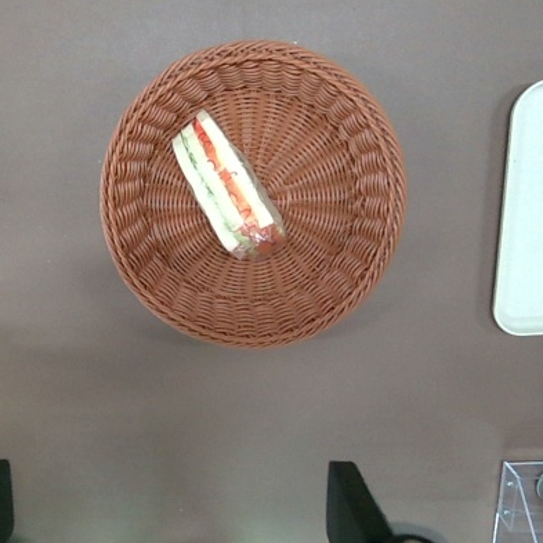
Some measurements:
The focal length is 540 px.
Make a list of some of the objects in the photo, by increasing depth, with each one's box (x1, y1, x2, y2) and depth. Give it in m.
1. wrapped sandwich: [171, 111, 286, 260], 0.453 m
2. brown wicker basket: [101, 41, 406, 348], 0.534 m

